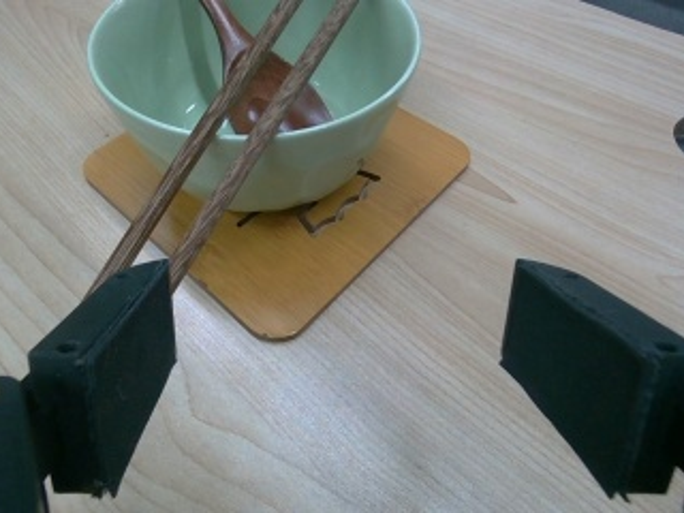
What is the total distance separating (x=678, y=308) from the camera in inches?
7.57

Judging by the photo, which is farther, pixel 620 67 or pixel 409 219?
pixel 620 67

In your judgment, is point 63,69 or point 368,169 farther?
point 63,69

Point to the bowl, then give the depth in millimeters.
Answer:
(172, 65), 206 millimeters

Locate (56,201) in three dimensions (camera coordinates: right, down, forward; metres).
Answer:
(-0.133, -0.025, 0.204)

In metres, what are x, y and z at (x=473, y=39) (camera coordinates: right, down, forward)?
(0.080, -0.133, 0.292)

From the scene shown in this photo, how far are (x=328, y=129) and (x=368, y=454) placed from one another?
10.5 cm

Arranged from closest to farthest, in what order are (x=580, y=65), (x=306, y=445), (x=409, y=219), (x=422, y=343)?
1. (x=306, y=445)
2. (x=422, y=343)
3. (x=409, y=219)
4. (x=580, y=65)

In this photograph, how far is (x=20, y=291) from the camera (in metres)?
0.178

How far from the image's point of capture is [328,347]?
0.569 feet

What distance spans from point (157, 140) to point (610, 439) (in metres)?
0.138

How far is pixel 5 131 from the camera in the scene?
0.229 m

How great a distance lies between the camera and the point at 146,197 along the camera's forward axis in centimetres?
20.4

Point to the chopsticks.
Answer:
(208, 122)

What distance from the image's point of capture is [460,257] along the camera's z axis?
7.87 inches

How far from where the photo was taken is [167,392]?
160mm

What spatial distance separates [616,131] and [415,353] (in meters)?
0.168

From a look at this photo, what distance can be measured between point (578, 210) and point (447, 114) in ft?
0.266

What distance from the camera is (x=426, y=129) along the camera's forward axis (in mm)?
238
